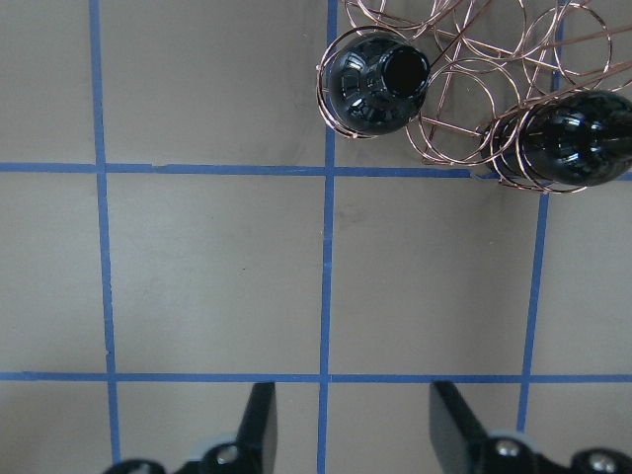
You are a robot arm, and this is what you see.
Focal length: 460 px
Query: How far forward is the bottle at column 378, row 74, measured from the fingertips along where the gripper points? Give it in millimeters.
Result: Around 96 mm forward.
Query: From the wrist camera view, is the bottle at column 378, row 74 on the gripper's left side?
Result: no
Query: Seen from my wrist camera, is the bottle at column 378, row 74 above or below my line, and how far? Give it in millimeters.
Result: I'd say 133 mm up.
